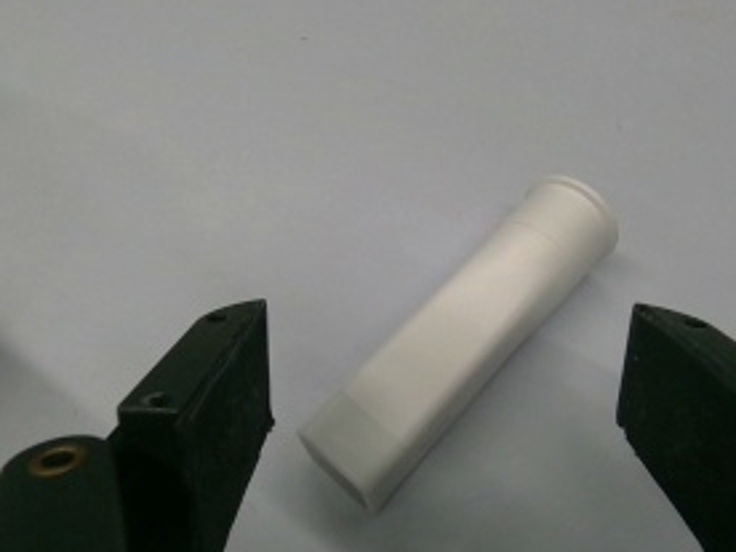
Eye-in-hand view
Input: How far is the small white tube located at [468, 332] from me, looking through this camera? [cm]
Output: Approximately 12.5 cm.
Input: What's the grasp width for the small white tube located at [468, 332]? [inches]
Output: Approximately 0.9 in.
